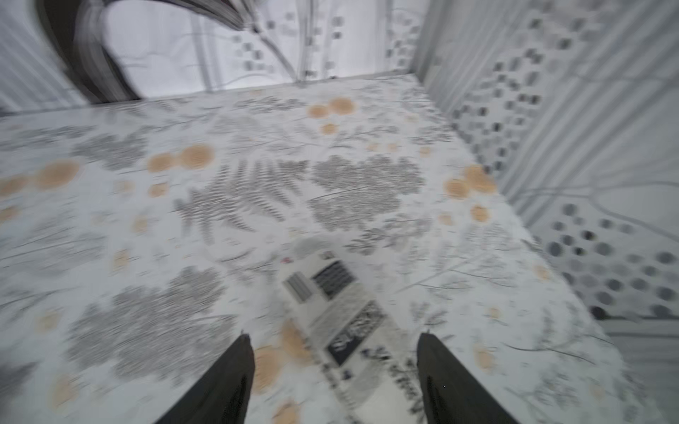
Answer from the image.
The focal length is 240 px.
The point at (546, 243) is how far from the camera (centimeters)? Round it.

31

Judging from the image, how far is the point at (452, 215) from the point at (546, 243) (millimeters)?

146

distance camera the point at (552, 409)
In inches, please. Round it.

8

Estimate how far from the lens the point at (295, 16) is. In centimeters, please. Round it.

36

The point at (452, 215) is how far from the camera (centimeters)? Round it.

29

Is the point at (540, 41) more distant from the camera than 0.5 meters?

Nope

